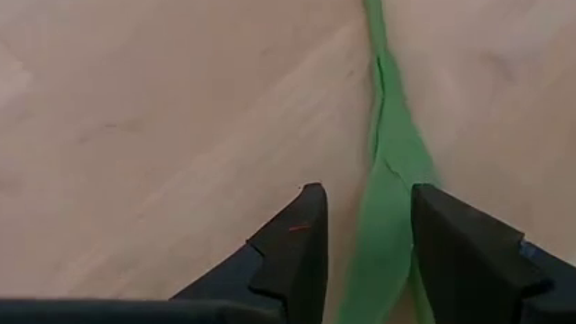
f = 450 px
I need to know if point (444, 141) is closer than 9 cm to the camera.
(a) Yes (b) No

(b) No

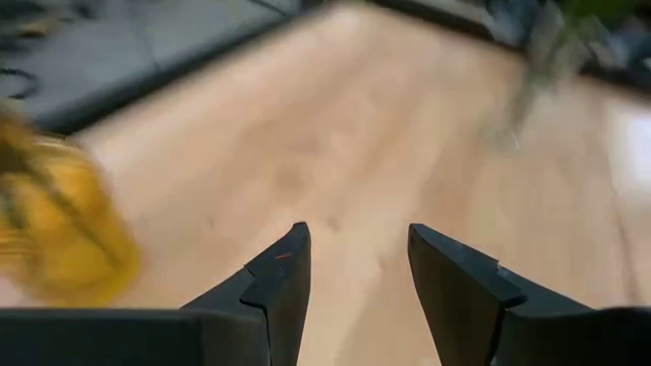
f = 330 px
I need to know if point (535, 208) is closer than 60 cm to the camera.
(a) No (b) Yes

(b) Yes

